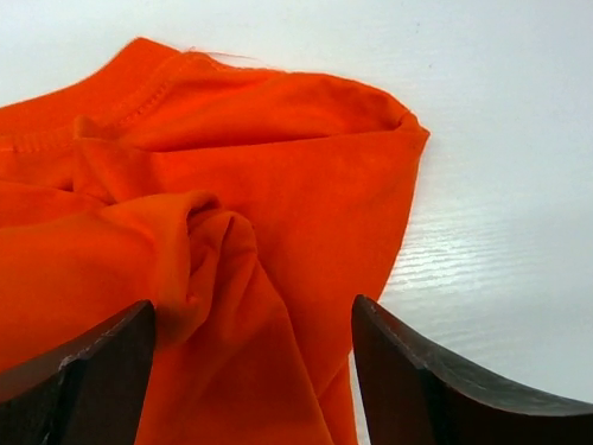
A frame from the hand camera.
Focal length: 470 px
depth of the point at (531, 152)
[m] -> 0.222
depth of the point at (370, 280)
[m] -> 0.194
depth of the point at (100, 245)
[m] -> 0.161
